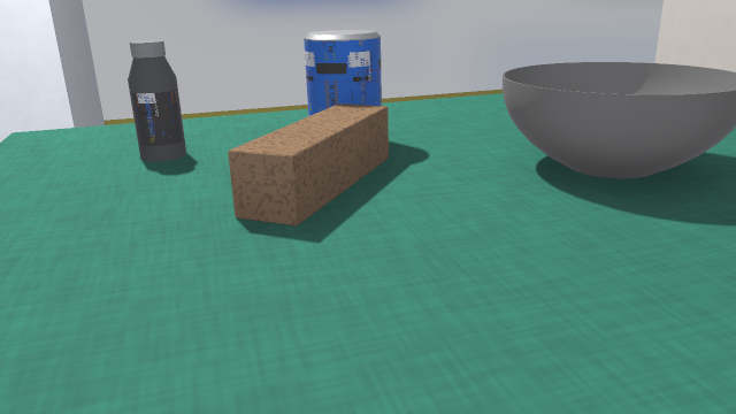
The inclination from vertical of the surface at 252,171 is 0 deg.
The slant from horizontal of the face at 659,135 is 67 deg.
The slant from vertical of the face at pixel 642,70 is 4 deg.
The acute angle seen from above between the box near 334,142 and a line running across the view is 68 deg.
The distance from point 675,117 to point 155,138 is 0.435 meters.
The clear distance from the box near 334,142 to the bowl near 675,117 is 0.101 meters.
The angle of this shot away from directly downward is 70 deg.
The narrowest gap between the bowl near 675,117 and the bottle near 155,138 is 0.300 meters.
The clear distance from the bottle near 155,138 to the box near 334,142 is 0.145 meters.
